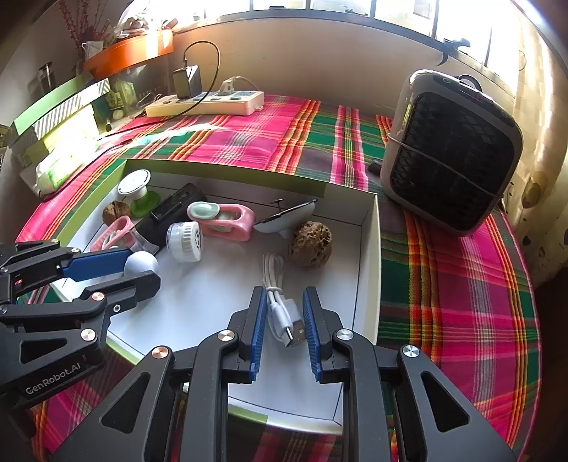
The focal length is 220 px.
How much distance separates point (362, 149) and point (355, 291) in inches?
8.07

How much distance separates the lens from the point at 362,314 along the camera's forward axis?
111 mm

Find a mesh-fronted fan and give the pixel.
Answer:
(450,156)

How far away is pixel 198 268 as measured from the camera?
14.4 centimetres

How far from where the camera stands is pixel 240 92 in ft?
1.117

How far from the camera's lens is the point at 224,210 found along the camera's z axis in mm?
150

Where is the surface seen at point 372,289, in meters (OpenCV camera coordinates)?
(0.047, 0.027, 0.106)

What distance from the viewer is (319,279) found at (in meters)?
0.141

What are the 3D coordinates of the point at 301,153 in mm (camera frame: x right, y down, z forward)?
(21, -97, 237)

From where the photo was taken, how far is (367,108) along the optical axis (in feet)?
1.328

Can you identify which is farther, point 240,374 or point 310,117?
point 310,117

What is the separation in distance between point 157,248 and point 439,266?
228 mm

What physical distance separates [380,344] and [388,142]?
0.162 meters

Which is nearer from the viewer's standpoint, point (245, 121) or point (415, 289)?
point (415, 289)

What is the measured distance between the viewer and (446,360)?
0.102 meters

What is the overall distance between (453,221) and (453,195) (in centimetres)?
2.6

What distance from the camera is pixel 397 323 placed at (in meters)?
0.123

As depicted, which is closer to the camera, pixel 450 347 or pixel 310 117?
pixel 450 347
